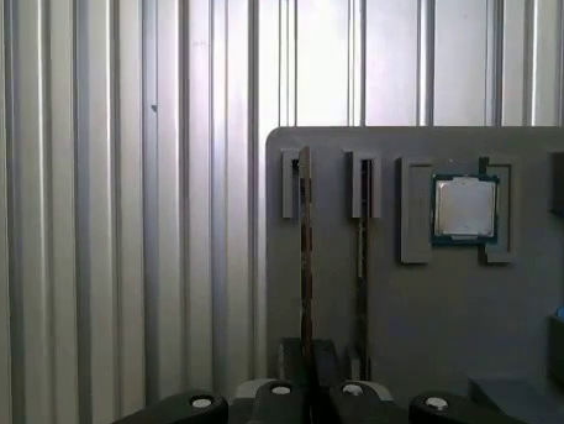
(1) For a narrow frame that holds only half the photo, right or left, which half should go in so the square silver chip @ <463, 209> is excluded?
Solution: left
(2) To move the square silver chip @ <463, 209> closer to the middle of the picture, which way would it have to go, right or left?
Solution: left
